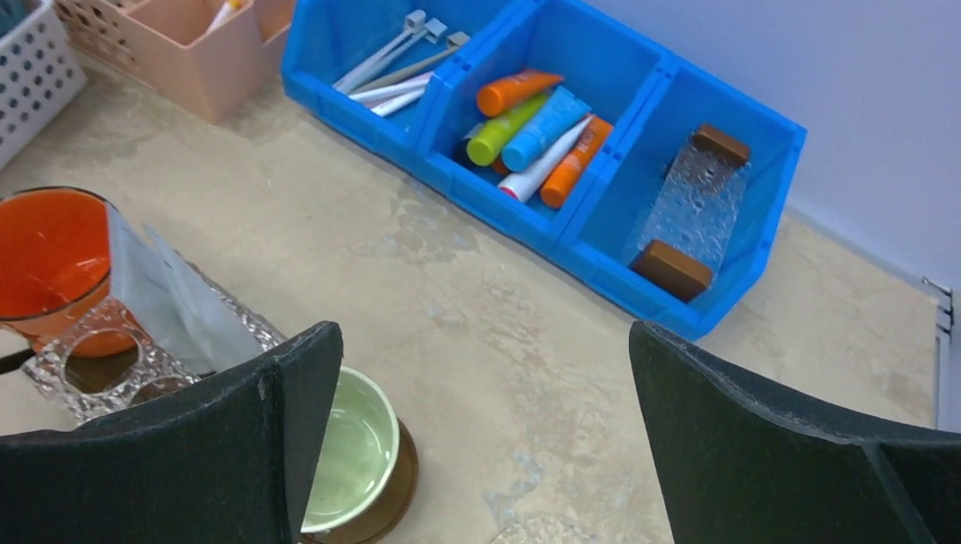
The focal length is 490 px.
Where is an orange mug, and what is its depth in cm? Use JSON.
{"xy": [54, 238], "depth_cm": 32.5}
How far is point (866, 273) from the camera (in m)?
0.57
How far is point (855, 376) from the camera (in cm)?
49.8
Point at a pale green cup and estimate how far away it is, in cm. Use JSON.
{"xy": [362, 439], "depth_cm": 32.2}
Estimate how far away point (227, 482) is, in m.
0.08
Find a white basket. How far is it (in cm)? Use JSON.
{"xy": [41, 73], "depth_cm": 41.7}
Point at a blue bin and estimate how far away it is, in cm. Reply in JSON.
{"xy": [695, 101], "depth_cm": 50.4}
